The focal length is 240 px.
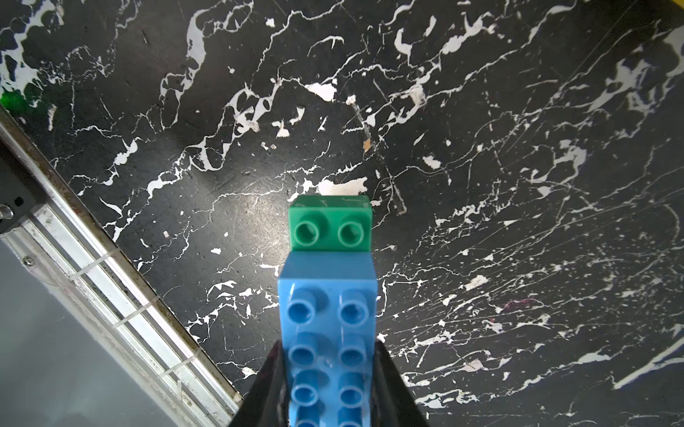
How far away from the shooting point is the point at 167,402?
0.953 feet

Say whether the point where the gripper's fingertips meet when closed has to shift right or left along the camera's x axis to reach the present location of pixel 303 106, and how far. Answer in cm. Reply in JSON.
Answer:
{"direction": "left", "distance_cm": 2.3}

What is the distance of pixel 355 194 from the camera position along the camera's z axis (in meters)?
0.201

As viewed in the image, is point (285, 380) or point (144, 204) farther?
point (144, 204)

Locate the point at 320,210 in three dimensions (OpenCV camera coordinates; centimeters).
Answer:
(-0.4, -0.2, 8.7)

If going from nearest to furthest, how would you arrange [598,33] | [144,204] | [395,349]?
[598,33]
[144,204]
[395,349]

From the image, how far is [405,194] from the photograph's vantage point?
0.198 m

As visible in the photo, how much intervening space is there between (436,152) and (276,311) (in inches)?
7.95

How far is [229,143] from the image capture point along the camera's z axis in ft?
0.642

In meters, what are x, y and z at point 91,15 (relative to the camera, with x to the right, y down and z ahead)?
(-0.177, -0.138, 0.175)

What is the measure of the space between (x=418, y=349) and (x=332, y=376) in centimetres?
19.8

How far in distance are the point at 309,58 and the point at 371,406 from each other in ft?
0.639

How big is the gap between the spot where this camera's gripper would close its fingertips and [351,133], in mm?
145

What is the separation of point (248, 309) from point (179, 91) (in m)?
0.193

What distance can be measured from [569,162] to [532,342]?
163 mm

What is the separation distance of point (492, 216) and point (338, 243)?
0.171 metres

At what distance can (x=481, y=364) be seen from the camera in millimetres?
244

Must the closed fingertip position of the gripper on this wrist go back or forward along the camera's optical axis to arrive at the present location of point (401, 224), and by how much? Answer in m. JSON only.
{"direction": "forward", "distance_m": 0.111}

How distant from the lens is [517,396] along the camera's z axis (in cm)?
25.3

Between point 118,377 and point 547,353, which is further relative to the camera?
point 118,377

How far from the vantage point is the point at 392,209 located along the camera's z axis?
203mm

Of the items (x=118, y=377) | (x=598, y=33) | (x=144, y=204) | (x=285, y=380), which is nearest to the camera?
(x=285, y=380)

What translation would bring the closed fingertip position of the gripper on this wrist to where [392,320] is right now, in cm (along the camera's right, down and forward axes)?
(5.9, 4.5, 14.0)

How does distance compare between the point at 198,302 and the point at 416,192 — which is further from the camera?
the point at 198,302

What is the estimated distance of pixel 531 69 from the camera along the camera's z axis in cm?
16.7

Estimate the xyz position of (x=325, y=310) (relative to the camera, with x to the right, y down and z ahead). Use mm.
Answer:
(-2, 28, 77)

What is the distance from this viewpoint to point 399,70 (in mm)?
172
